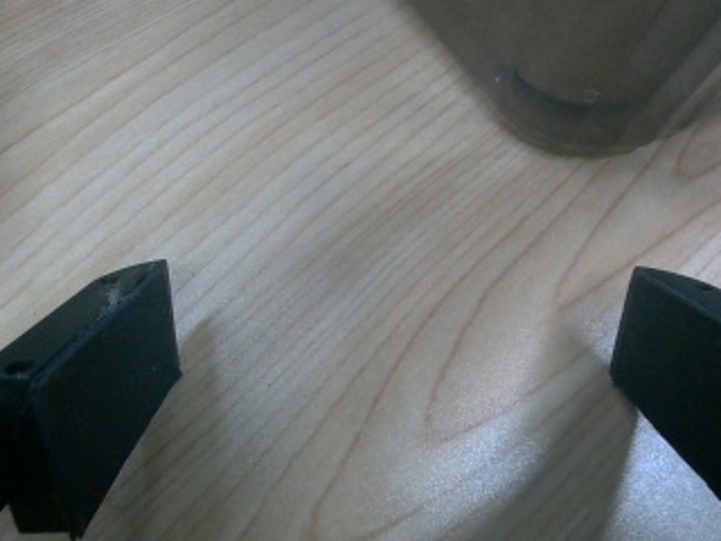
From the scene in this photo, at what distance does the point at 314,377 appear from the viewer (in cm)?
9.7

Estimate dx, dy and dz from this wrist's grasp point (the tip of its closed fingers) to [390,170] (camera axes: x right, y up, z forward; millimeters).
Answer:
(0, 32, 6)

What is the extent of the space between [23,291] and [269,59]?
0.085 meters

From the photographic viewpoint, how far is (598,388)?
0.321 feet

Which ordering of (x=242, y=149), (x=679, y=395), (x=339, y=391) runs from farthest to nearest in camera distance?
(x=242, y=149)
(x=339, y=391)
(x=679, y=395)

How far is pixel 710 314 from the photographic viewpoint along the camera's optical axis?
0.070 metres

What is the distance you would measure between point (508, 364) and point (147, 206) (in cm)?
8.8

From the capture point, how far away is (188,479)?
8.8 cm

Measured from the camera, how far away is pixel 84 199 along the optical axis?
11.3 centimetres

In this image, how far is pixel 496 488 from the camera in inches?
3.51

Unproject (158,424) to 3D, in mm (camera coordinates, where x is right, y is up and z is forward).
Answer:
(-38, -29, 92)

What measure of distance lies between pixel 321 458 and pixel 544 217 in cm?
7.3

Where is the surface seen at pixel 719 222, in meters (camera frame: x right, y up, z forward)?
(0.084, 0.011, 0.116)

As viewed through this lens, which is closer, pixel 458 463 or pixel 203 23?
pixel 458 463

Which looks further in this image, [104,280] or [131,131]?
[131,131]

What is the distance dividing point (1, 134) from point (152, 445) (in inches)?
3.56

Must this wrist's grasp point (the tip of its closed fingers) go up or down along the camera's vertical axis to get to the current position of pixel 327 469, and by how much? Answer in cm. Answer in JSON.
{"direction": "down", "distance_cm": 2.9}

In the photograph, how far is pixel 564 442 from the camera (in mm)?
93

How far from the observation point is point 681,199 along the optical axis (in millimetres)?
118

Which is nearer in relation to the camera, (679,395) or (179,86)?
(679,395)

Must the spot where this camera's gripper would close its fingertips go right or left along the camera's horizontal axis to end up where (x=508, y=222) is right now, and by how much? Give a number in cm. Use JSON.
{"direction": "right", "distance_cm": 2.7}

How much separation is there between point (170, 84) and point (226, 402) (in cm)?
8.7

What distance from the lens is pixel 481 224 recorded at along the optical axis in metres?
0.114

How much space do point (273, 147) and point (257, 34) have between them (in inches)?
1.64

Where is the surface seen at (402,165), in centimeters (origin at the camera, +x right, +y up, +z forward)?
(1.0, 2.6, 12.0)

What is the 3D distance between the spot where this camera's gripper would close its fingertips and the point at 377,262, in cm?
1.1

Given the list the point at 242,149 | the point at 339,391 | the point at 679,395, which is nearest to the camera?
the point at 679,395
